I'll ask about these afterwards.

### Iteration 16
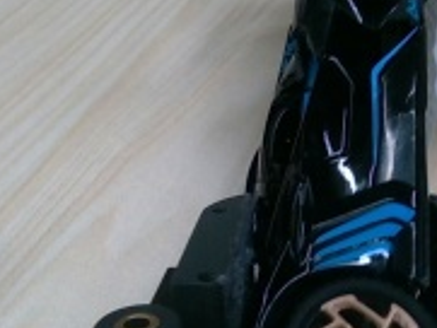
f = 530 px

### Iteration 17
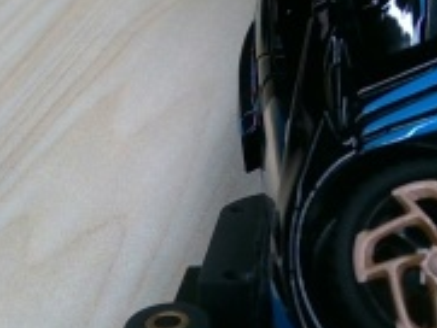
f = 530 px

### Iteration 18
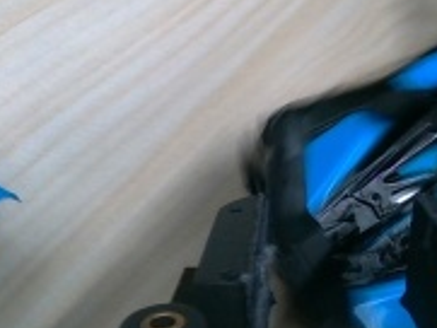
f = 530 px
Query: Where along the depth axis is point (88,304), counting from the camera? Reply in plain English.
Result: It's about 13.1cm away.
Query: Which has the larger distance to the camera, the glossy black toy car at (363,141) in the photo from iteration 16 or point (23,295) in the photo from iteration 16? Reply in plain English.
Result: Point (23,295) in the photo from iteration 16, it's more distant.
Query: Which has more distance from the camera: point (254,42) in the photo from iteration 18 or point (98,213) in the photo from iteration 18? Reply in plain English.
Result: The farther one is point (254,42) in the photo from iteration 18.
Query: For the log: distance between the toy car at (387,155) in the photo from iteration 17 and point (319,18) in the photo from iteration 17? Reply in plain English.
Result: approx 2.4cm
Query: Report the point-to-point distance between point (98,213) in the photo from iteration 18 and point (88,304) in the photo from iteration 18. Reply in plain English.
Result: Straight line: 2.4cm.
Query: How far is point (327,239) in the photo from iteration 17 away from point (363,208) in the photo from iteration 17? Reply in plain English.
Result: Roughly 0.6cm in a straight line.
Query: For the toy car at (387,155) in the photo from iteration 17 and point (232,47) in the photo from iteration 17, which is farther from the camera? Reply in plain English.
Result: Looks like point (232,47) in the photo from iteration 17.
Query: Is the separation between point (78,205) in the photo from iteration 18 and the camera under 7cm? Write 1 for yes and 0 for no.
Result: 0
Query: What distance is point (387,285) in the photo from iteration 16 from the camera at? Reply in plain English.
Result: Close to 7.2cm.
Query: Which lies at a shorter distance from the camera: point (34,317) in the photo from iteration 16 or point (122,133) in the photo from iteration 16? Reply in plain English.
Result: Point (34,317) in the photo from iteration 16 is nearer the lens.
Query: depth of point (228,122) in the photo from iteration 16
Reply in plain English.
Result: Roughly 18.1cm from the viewpoint.
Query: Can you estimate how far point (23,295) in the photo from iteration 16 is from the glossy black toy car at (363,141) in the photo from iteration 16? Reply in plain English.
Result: Close to 10.7cm.
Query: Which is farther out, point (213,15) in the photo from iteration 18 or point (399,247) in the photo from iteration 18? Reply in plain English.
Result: point (213,15) in the photo from iteration 18
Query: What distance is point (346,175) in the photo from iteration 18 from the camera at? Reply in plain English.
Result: 12.2cm or so.
